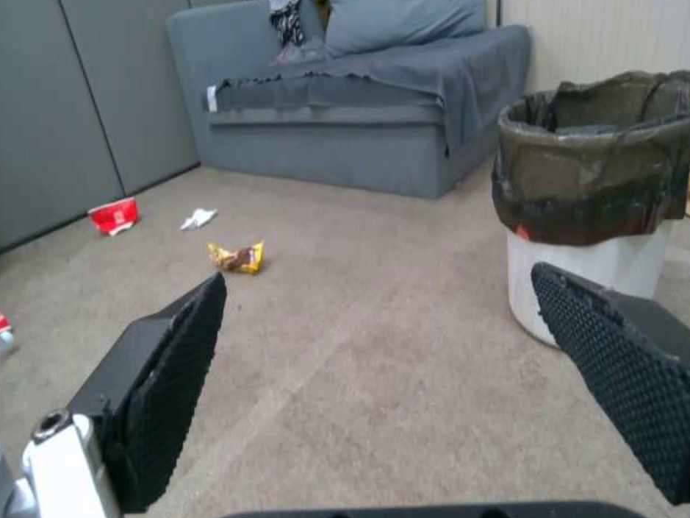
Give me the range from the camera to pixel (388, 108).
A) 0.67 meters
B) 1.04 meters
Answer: B
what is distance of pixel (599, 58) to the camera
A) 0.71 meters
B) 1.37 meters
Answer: B
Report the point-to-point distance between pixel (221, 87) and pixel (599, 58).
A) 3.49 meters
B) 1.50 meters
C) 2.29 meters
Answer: B
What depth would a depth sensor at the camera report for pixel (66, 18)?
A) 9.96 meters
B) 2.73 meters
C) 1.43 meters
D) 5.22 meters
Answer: C
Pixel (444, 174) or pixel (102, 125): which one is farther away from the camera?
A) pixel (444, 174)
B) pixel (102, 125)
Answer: B
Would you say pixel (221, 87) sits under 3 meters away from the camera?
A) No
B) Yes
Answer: B
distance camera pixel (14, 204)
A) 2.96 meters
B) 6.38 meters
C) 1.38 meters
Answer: C
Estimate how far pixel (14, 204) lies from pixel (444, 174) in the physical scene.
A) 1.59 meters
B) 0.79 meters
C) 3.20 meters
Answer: A
